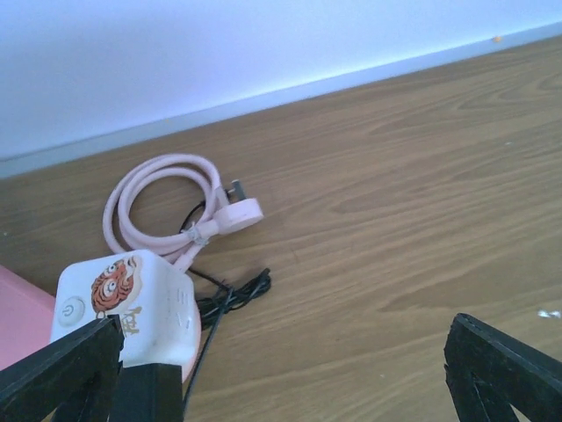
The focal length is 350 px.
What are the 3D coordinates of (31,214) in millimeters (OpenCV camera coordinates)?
(-221, -1, 304)

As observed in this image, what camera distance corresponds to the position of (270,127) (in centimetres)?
34.0

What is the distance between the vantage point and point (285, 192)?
310mm

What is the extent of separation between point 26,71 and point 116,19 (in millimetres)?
84

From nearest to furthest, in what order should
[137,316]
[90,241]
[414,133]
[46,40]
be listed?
[137,316] → [46,40] → [90,241] → [414,133]

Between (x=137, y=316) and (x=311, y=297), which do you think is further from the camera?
(x=311, y=297)

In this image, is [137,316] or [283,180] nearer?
[137,316]

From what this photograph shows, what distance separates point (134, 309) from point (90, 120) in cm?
23.4

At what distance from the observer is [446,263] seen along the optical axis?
28.2cm

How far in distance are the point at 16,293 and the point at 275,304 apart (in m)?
0.187

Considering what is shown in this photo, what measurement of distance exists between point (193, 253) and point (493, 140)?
300 millimetres

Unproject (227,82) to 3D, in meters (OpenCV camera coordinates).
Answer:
(-0.051, -0.129, 0.336)

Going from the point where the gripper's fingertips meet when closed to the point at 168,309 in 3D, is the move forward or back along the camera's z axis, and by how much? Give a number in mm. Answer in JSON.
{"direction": "forward", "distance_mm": 90}

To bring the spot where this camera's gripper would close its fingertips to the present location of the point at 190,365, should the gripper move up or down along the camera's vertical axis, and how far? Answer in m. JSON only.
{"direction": "down", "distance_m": 0.062}

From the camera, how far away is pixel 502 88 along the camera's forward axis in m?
0.359

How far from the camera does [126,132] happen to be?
344 millimetres

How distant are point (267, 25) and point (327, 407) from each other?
305 millimetres

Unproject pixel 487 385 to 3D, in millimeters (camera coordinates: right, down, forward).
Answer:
(49, 40, 80)

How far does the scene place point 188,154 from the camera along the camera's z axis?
328mm

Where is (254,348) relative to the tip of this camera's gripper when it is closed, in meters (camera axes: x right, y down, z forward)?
(-0.020, 0.065, 0.161)

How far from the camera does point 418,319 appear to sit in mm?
264

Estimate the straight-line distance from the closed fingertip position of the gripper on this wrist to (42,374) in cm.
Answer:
5.5

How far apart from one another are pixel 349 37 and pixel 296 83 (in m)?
0.068

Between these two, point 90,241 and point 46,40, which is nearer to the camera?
point 46,40

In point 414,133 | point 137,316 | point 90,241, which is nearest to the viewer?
point 137,316

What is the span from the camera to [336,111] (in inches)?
13.69

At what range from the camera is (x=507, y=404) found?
7.8 centimetres
